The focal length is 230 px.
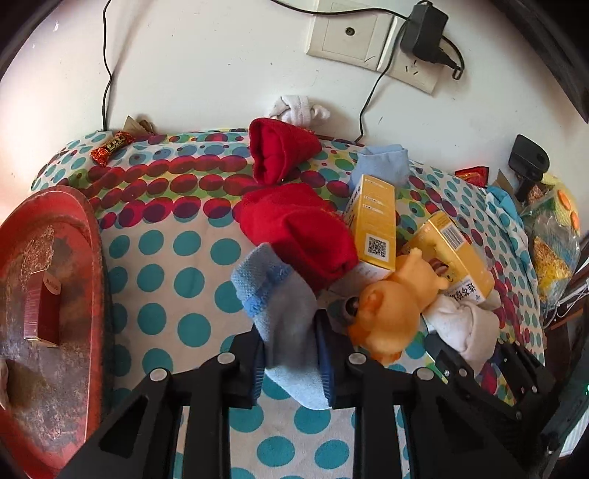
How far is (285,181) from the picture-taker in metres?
0.224

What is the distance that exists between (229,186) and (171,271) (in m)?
0.102

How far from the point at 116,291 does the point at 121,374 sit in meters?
0.066

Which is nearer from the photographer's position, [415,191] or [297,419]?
[297,419]

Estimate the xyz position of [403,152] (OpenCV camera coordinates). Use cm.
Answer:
(10.4, -9.4, 17.5)

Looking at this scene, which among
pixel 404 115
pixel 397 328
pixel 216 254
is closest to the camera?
pixel 397 328

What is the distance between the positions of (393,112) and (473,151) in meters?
0.179

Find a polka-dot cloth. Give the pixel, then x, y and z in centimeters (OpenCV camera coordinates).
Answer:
(166, 265), at (-9.9, 0.9, 16.0)

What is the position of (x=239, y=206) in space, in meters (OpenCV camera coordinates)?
(-0.047, -0.044, 0.199)

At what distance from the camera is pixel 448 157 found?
11.36 inches

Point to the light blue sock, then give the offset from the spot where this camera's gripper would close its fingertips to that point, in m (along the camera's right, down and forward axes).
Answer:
(284, 313), offset (-0.003, -0.007, -0.027)

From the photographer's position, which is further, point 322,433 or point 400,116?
point 400,116

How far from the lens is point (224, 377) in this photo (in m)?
0.067

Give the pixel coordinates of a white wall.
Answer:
(206,63)

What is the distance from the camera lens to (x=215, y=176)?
8.51 inches

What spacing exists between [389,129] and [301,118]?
136mm

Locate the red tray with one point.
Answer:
[94, 258]

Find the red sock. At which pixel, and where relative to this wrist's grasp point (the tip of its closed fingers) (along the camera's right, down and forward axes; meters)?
(306, 228), offset (0.008, -0.048, -0.013)

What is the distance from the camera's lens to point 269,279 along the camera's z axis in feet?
0.349

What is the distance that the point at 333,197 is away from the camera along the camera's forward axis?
22.3 cm

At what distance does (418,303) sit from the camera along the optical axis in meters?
0.125

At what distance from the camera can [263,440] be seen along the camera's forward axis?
0.357 feet
